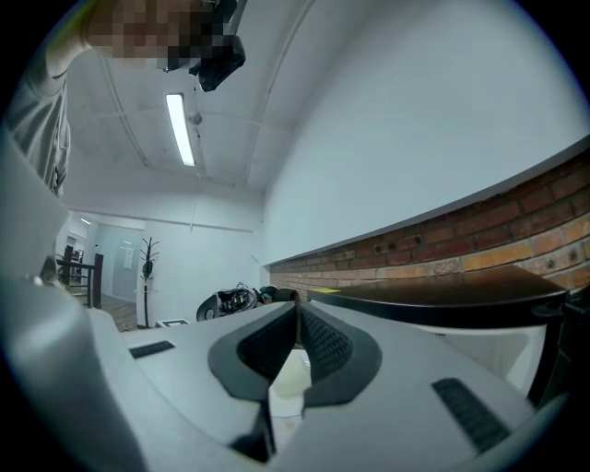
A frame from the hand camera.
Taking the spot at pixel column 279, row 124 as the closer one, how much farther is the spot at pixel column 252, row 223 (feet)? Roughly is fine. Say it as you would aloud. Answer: Four feet.
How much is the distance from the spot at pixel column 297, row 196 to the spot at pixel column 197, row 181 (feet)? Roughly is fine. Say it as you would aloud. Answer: Nine feet.
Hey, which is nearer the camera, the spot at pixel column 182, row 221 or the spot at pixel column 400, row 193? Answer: The spot at pixel column 400, row 193.
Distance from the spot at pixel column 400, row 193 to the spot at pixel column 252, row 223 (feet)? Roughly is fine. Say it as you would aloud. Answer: Nine feet.
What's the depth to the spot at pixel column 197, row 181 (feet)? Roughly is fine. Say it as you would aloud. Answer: Eight feet.
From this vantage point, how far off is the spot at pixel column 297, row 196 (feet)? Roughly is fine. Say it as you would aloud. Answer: Four feet.
